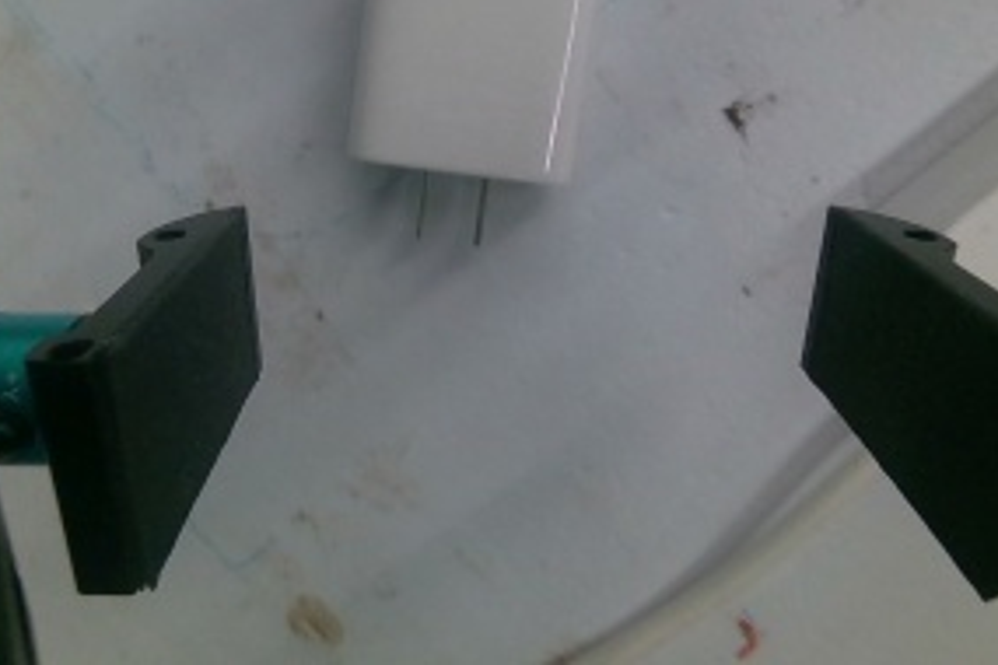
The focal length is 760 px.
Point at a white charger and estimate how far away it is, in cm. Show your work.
Position in the image: (474, 61)
Opposite edges: (360, 71), (579, 100)
Span in pixels = √((579 - 360)² + (100 - 71)²) = 221 px
Actual span ≈ 4.4 cm
Distance = focal length · actual span / span in pixels = 760 · 4.4 / 221 = 15.1 cm
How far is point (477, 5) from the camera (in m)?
0.15
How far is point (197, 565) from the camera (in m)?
0.19
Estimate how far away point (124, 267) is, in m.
0.18
